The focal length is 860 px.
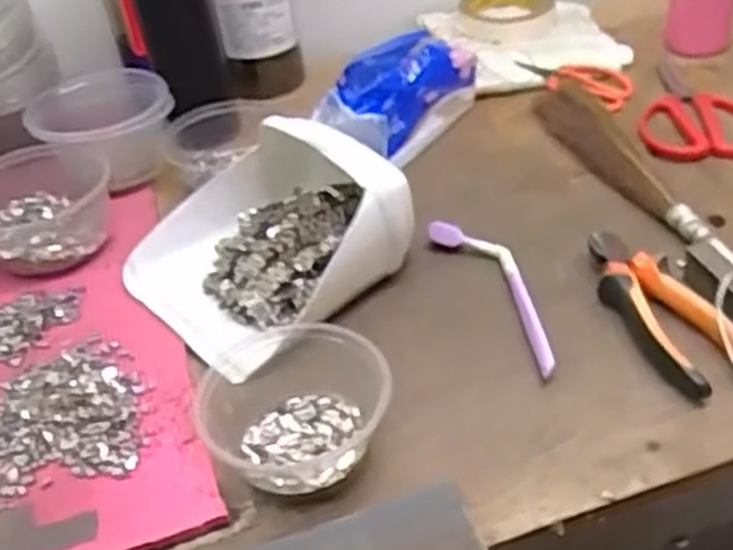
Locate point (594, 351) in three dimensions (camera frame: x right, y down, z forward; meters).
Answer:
(0.145, 0.049, 0.544)

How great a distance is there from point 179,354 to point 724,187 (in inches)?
16.92

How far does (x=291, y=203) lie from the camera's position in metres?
0.633

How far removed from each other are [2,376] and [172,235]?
0.153 metres

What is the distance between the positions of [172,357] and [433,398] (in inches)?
6.80

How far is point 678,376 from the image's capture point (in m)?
0.511

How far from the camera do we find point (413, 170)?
28.51 inches

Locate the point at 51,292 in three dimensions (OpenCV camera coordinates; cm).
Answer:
(-23.1, 1.3, 64.2)

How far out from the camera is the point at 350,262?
1.902 ft

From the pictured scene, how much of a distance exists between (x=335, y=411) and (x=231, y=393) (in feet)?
0.239

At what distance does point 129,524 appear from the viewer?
0.468 meters

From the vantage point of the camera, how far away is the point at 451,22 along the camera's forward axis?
0.864m

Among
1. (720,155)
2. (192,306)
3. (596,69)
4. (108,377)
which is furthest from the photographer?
(596,69)

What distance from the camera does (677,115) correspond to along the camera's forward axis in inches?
29.16

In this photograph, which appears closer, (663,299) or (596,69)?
(663,299)

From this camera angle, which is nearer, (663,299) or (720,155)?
(663,299)

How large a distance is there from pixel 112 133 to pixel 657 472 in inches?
18.92

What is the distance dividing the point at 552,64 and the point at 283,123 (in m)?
0.309

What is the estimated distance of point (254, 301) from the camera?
59.5 centimetres

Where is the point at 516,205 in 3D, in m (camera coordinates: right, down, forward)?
(0.117, -0.054, 0.670)

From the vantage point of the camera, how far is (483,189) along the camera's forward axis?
68.6cm

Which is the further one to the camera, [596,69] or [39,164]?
[596,69]

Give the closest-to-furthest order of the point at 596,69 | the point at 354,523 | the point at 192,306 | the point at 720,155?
1. the point at 354,523
2. the point at 192,306
3. the point at 720,155
4. the point at 596,69
